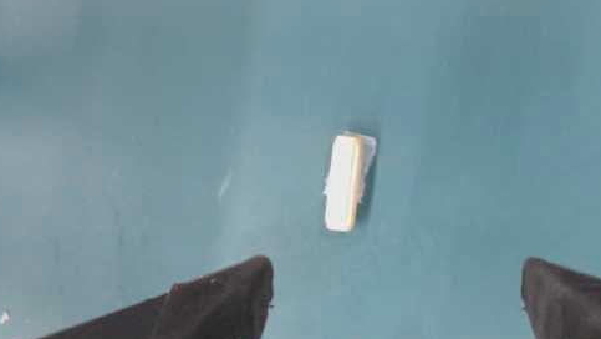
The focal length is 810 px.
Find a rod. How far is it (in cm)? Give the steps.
Pixel: (345, 181)
Endpoints: (335, 231), (358, 132)
Apparent size = √((358 − 335)² + (231 − 132)²) = 102 px
True size ≈ 2.6 cm
Depth = focal length × true size / apparent size = 810 × 2.6 / 102 = 20.6 cm
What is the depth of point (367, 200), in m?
0.211
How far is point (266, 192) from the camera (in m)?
0.210
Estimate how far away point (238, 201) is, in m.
0.211
